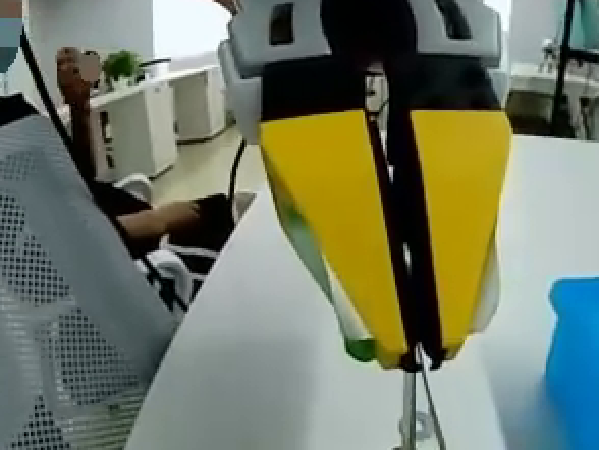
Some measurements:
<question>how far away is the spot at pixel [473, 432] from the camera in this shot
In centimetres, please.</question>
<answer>Approx. 16 centimetres</answer>
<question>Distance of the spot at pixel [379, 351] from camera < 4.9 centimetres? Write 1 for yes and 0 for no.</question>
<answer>0</answer>
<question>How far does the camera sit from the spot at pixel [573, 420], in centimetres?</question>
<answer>Approx. 14 centimetres</answer>
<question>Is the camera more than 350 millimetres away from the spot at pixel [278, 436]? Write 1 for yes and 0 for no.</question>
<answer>0</answer>
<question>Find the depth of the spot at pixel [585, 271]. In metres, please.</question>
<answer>Approx. 0.26 metres</answer>
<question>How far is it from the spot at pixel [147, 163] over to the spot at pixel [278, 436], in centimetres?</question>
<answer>Approx. 339 centimetres</answer>
